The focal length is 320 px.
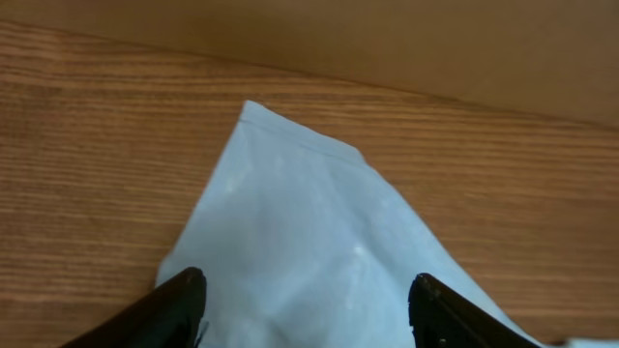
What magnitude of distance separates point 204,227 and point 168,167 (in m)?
0.043

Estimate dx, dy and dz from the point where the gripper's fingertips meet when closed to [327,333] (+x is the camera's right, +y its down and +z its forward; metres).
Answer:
(0.010, 0.052, 0.074)

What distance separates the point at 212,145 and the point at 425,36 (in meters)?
0.150

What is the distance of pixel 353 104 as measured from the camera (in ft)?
0.766

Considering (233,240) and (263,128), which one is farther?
(263,128)

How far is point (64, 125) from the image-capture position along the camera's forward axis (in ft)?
0.606

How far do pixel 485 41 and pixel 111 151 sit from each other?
23.8 centimetres

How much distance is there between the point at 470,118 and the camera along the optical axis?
0.828 ft

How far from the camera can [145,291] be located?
160 mm

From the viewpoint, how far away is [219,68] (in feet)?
0.730

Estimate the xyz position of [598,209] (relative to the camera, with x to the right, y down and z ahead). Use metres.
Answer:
(0.225, 0.027, 0.244)

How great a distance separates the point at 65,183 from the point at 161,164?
50mm

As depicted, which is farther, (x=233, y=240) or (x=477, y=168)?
(x=477, y=168)

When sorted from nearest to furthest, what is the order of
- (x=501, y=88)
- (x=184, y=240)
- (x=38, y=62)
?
(x=184, y=240), (x=38, y=62), (x=501, y=88)

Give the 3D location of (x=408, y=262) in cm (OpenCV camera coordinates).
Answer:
(6.0, 5.4, 19.4)

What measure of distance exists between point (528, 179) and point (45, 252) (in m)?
0.316

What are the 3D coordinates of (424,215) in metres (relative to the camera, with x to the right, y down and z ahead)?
(0.076, 0.027, 0.210)

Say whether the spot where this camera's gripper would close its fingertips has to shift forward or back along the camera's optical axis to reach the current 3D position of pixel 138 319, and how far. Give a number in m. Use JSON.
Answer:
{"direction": "back", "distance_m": 0.033}

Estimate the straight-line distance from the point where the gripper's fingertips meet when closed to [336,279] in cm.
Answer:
9.2

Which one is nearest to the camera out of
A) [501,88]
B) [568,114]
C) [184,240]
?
[184,240]

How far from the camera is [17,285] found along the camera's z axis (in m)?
0.150

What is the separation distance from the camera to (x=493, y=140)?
0.816ft

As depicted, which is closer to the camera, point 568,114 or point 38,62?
point 38,62

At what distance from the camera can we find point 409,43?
20.3 centimetres

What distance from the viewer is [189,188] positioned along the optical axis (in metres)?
0.185

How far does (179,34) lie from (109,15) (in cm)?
4.2

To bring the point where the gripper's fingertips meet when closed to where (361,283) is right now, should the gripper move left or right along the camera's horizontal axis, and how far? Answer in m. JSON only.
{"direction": "right", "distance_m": 0.030}
